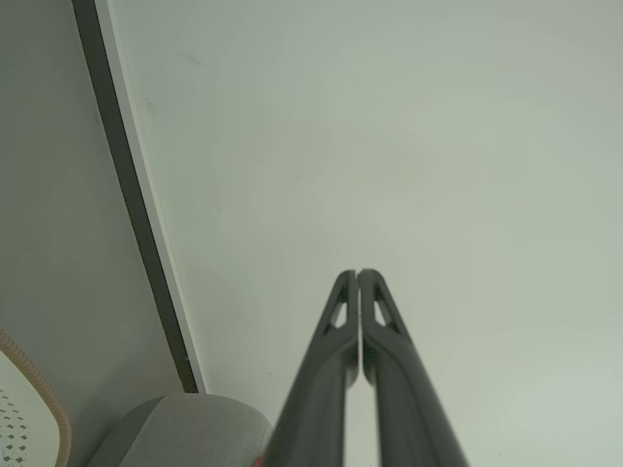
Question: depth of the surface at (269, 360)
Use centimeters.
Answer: 92.8 cm.

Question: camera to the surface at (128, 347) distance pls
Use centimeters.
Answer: 78.9 cm.

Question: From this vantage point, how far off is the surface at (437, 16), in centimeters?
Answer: 56.5 cm.

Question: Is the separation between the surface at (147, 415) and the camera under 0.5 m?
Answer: Nope.

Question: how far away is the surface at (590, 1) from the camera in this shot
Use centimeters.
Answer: 51.3 cm.

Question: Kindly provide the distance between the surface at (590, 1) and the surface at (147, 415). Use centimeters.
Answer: 108.6 cm.

